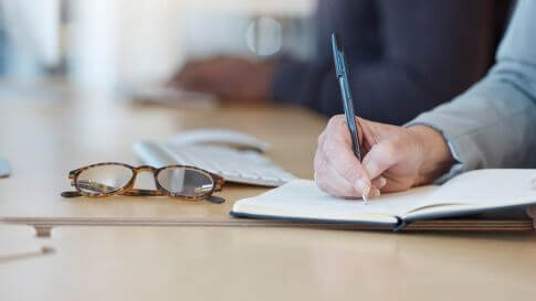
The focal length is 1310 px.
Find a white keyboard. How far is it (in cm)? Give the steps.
Pixel: (216, 161)
Edge pixels: (134, 147), (294, 176)
Apparent size = sqrt((294 - 134)**2 + (176 - 147)**2) = 163 px
Real size ~ 15.4 cm
Distance = focal length * real size / apparent size = 1310 * 15.4 / 163 = 123.8 cm
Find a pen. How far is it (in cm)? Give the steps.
Pixel: (347, 96)
Edge pixels: (334, 32), (367, 202)
Apparent size = sqrt((367 - 334)**2 + (202 - 32)**2) = 173 px
Real size ~ 14.2 cm
Distance = focal length * real size / apparent size = 1310 * 14.2 / 173 = 107.5 cm
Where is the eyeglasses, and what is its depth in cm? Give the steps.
Pixel: (163, 182)
Edge pixels: (70, 179), (222, 184)
Apparent size = sqrt((222 - 70)**2 + (184 - 179)**2) = 152 px
Real size ~ 12.6 cm
Distance = focal length * real size / apparent size = 1310 * 12.6 / 152 = 108.6 cm
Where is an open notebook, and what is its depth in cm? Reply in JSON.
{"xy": [407, 202], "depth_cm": 102.1}
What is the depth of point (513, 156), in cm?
125.0
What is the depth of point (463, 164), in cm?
115.1
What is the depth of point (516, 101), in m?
1.31
